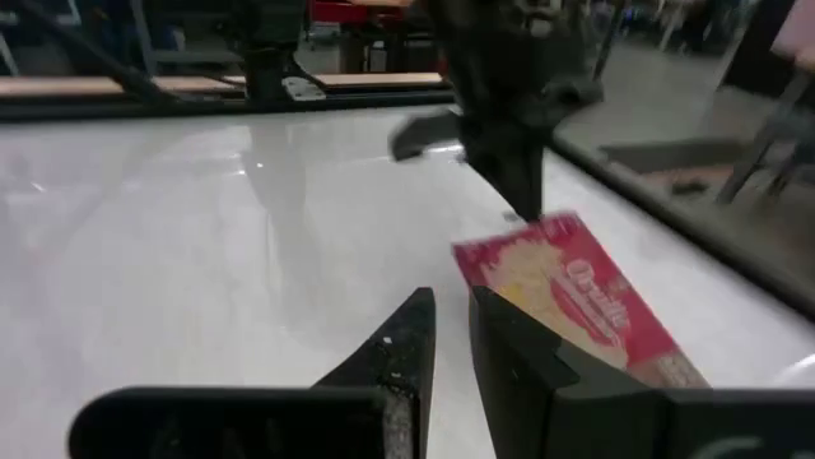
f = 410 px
1. Relative to the hand, does the popcorn bag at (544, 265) fall on the left or right?
(a) right
(b) left
a
2. How far forward, along the gripper's axis, is the popcorn bag from the tips of the jaws?
(a) 174 millimetres
(b) 107 millimetres
a
